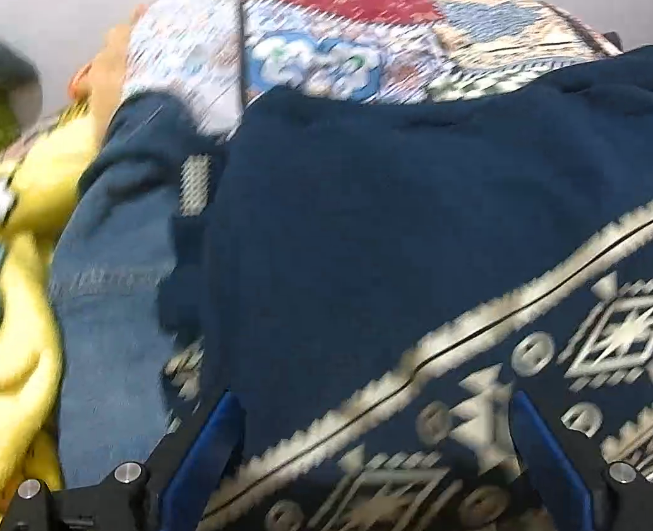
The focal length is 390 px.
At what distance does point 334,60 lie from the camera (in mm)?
301

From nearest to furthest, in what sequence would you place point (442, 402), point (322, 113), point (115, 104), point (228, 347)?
1. point (442, 402)
2. point (228, 347)
3. point (322, 113)
4. point (115, 104)

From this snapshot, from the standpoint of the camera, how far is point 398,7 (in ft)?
1.246

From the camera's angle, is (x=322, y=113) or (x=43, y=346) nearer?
(x=43, y=346)

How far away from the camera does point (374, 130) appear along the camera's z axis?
17.0cm

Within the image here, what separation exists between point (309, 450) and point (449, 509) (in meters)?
0.046

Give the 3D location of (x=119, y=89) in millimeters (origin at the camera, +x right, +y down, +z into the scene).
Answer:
(-161, -135, 245)

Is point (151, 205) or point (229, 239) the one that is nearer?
point (229, 239)

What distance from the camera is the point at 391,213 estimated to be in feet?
0.451

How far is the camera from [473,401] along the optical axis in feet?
0.326

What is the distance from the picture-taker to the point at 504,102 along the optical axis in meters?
0.165

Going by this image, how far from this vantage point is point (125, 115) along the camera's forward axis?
22.1cm

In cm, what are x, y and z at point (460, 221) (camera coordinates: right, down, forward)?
(4.6, -1.6, 12.9)

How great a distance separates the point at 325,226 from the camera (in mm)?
141

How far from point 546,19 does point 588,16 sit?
1.134 m

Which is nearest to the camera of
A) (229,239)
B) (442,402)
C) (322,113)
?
(442,402)

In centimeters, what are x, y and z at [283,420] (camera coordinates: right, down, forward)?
(-1.4, 4.6, 10.9)

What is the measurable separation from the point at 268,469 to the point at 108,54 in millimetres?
338

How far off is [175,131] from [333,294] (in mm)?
160

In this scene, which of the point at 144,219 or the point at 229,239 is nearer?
the point at 229,239

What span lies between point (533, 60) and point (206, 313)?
0.340 metres

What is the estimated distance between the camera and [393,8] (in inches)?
14.88

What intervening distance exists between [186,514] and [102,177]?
207 mm
